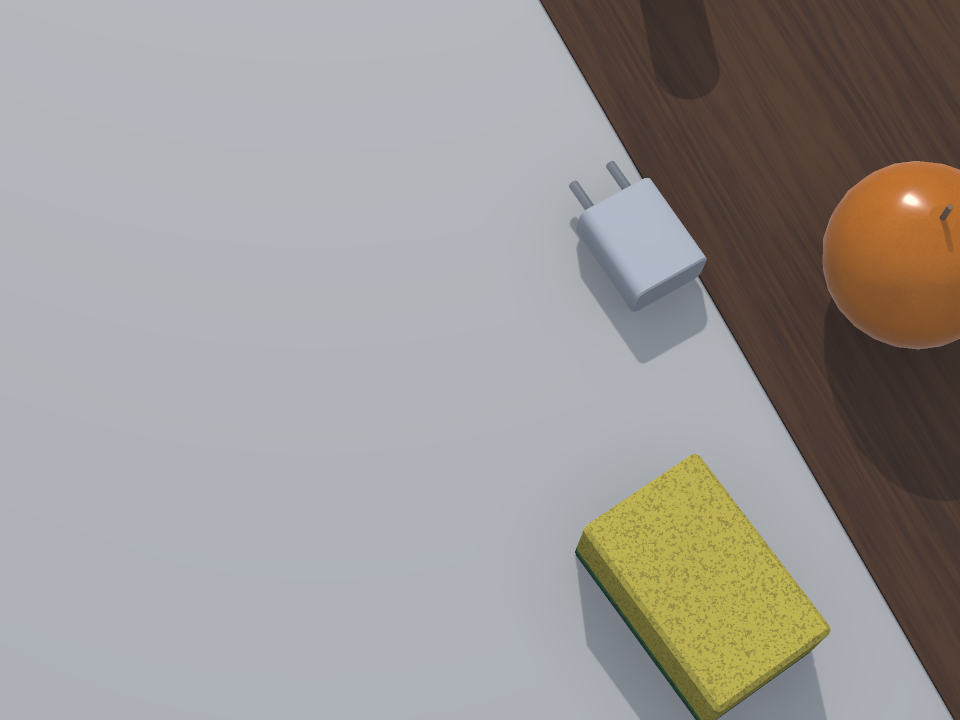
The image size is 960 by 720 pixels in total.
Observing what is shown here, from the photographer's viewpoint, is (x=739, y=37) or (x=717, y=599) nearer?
(x=717, y=599)

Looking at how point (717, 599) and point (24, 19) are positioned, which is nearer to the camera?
point (717, 599)

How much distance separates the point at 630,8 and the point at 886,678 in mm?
318

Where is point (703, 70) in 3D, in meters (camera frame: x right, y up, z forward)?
(0.100, 0.130, 0.839)

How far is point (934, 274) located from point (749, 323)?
0.293 feet

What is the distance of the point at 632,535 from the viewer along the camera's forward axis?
0.724 metres

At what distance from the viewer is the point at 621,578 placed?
0.719m

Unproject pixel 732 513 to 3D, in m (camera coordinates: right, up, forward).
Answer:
(0.098, -0.060, 0.730)

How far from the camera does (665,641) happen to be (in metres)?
0.711

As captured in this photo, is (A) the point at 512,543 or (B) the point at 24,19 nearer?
(A) the point at 512,543

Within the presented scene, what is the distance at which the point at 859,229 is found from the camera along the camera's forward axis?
74.8 cm

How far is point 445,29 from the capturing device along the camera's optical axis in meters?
0.840

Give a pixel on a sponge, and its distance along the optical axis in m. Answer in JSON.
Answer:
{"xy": [700, 589], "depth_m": 0.718}

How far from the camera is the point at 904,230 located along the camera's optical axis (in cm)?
73.8

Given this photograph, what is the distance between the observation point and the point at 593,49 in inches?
33.04

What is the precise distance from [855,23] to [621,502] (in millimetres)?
268

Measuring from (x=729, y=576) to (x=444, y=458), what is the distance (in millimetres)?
127

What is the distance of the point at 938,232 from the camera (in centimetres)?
73.7
